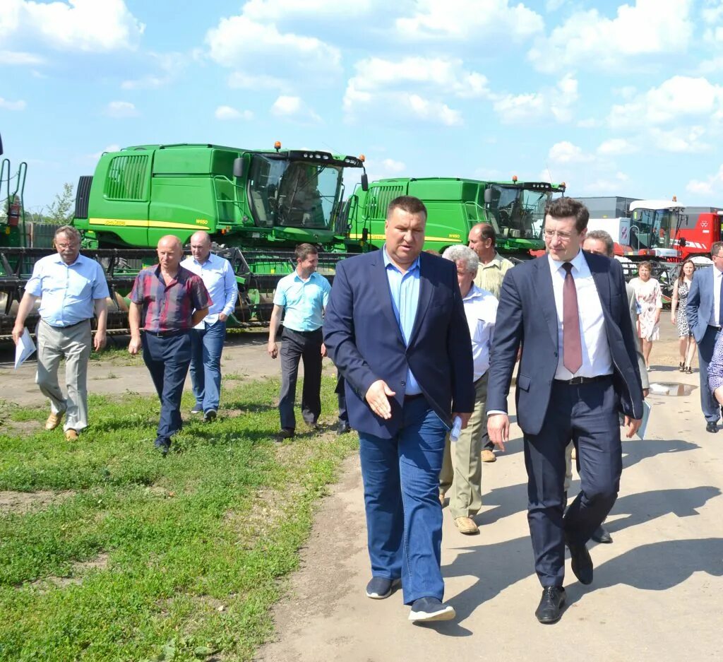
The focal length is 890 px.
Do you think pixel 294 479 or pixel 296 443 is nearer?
pixel 294 479

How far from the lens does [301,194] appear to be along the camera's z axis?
19750 millimetres

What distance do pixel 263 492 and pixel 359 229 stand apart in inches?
771

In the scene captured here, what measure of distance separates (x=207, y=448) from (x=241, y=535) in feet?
7.43

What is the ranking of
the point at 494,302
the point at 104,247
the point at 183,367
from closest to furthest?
1. the point at 494,302
2. the point at 183,367
3. the point at 104,247

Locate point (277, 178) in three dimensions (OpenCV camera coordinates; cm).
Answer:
(-180, -328, 1920)

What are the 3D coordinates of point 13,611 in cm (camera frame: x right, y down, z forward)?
(-170, 137, 435)

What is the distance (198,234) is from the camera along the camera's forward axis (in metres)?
9.67

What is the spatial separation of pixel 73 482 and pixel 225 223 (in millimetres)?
12330

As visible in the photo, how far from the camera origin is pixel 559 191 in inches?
988

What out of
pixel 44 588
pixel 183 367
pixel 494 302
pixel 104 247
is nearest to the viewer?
pixel 44 588

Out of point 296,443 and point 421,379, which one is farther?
point 296,443

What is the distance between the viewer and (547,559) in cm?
452

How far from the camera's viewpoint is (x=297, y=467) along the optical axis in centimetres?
764

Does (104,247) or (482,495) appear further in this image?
(104,247)

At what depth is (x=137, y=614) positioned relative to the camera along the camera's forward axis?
432 cm

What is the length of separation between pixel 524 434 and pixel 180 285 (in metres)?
4.27

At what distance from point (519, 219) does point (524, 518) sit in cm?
1916

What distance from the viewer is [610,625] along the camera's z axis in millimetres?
4312

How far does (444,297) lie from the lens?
4539 millimetres

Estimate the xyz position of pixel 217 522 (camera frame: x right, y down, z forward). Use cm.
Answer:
(-95, 126, 587)

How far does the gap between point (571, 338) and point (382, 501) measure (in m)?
1.28

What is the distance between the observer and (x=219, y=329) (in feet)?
31.8
